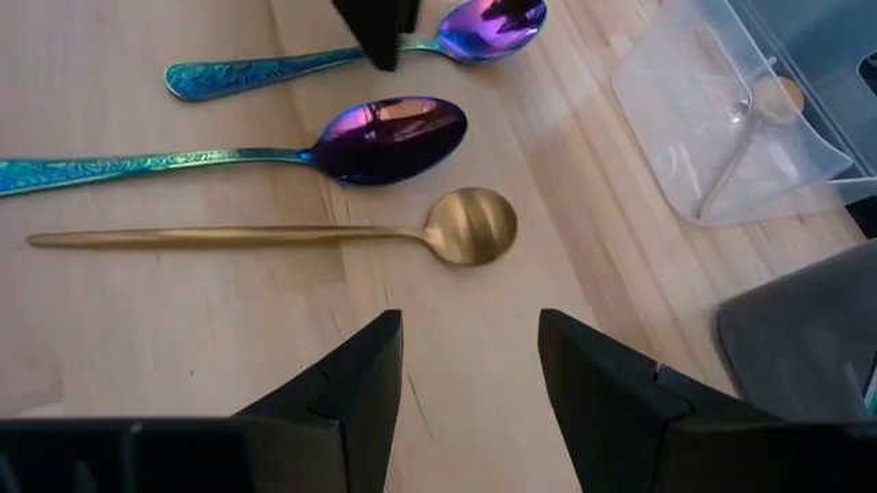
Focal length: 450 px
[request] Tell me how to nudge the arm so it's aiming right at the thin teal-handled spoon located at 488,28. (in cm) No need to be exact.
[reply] About 2 centimeters to the right and 8 centimeters up.
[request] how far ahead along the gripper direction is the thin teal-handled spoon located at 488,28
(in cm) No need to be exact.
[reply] The thin teal-handled spoon located at 488,28: 18 centimeters.
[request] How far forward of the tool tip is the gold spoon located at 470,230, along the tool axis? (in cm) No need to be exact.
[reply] Roughly 8 centimeters ahead of the tips.
